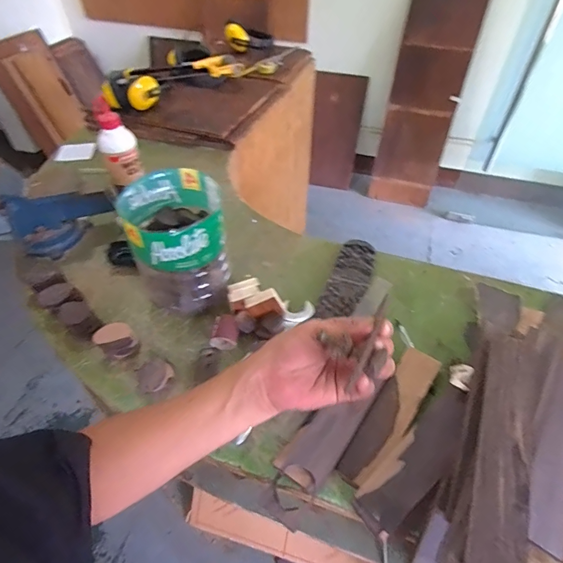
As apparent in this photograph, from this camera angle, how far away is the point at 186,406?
0.375m

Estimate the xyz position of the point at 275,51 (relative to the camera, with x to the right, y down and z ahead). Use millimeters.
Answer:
(-23, -922, 1553)

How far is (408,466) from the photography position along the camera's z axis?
0.460m

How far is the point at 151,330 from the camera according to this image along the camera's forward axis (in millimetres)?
638

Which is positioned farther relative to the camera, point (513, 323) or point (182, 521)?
point (182, 521)

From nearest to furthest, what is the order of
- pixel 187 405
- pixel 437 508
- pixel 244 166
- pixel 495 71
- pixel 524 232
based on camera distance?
pixel 187 405 < pixel 437 508 < pixel 244 166 < pixel 495 71 < pixel 524 232

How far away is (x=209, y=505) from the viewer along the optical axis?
1.290 meters

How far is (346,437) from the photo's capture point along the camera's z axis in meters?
0.493

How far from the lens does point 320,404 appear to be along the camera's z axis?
35.1 cm

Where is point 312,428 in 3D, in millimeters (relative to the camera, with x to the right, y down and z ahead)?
(40, 190, 501)

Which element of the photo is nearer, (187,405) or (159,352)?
(187,405)

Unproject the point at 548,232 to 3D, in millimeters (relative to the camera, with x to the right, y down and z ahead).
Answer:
(1659, -302, 2409)

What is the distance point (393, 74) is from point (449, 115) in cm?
41.8

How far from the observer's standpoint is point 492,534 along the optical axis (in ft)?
1.225

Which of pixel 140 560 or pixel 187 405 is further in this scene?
pixel 140 560

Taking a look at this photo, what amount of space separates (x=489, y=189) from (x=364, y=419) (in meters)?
2.384

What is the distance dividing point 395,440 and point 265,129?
1047 millimetres

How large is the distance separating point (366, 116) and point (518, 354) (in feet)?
7.542

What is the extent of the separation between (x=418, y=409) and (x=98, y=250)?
0.629 m

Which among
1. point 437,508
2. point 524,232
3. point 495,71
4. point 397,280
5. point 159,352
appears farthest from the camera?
point 524,232

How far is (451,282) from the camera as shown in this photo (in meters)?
0.697

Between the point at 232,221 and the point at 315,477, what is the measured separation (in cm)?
54.9

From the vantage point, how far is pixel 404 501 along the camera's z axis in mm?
440
